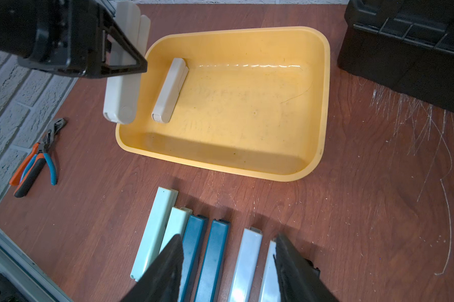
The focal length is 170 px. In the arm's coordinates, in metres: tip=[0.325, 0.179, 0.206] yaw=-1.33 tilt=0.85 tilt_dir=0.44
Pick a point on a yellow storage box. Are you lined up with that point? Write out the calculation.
Yellow storage box: pixel (218, 166)
Spot straight below the gripper: (259, 228)
Error right in the picture ≈ -0.049 m
Error up in the picture ≈ 0.077 m
Picture right, in the arm's axes = (cos(yaw), sin(yaw)) = (cos(-1.33), sin(-1.33)) = (0.238, -0.971)
Picture up, in the arm's axes = (-sin(yaw), cos(yaw)) = (0.971, 0.238)
Move = error right × picture right + error up × picture up = -0.049 × (0.238, -0.971) + 0.077 × (0.971, 0.238) = (0.063, 0.066) m
New position = tip + move = (0.325, 0.179) + (0.063, 0.066) = (0.388, 0.245) m
Length of the move = √(0.063² + 0.066²) = 0.091 m
Lined up (within 0.02 m)? 0.091 ≥ 0.02, so no
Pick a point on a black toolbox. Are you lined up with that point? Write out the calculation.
Black toolbox: pixel (416, 45)
Spot straight below the gripper: (259, 228)
Error right in the picture ≈ 0.206 m
Error up in the picture ≈ 0.196 m
Picture right, in the arm's axes = (cos(yaw), sin(yaw)) = (cos(-1.33), sin(-1.33)) = (0.238, -0.971)
Picture up, in the arm's axes = (-sin(yaw), cos(yaw)) = (0.971, 0.238)
Move = error right × picture right + error up × picture up = 0.206 × (0.238, -0.971) + 0.196 × (0.971, 0.238) = (0.239, -0.153) m
New position = tip + move = (0.325, 0.179) + (0.239, -0.153) = (0.564, 0.026) m
Length of the move = √(0.239² + (-0.153)²) = 0.284 m
Lined up (within 0.02 m)? 0.284 ≥ 0.02, so no
